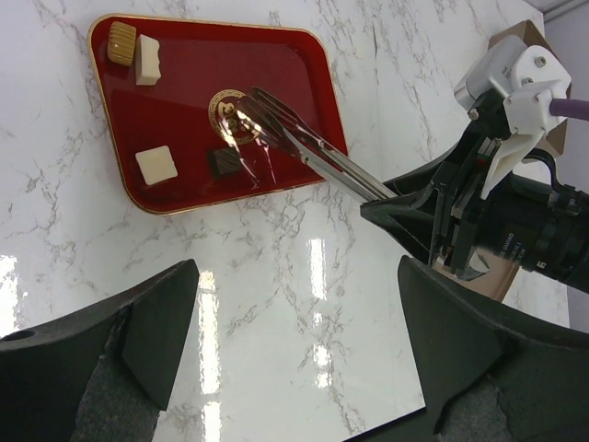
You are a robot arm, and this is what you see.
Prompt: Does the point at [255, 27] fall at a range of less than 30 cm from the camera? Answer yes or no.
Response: no

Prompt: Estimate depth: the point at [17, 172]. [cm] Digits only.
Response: 26.3

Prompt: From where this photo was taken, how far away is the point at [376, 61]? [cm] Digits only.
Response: 47.7

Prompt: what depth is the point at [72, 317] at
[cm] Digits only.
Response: 8.8

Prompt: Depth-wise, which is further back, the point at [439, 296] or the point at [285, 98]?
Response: point at [285, 98]

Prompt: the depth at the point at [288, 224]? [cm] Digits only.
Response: 38.5

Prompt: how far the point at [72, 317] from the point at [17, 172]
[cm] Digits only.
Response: 24.0

